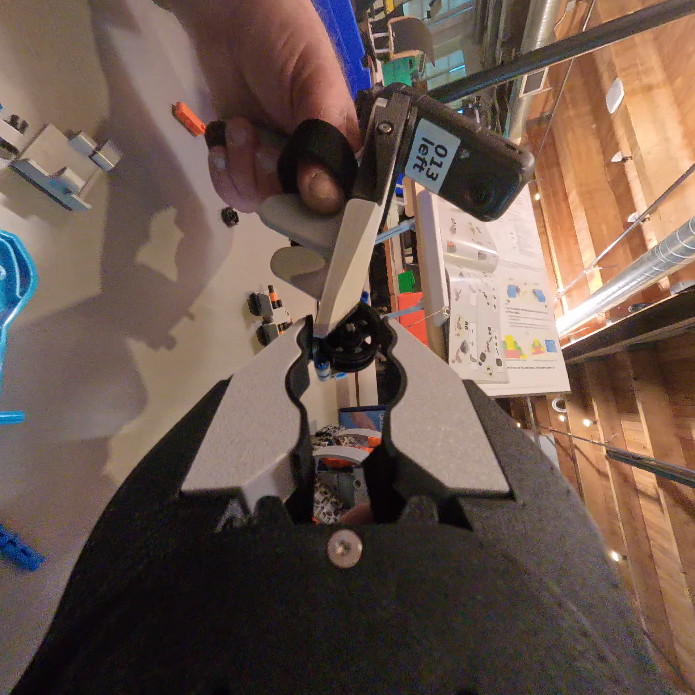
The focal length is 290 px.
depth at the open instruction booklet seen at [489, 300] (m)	0.463
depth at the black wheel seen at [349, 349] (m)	0.134
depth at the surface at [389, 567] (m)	0.047
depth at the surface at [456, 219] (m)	0.469
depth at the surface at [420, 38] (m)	2.387
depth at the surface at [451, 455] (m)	0.070
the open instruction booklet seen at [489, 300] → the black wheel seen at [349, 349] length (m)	0.404
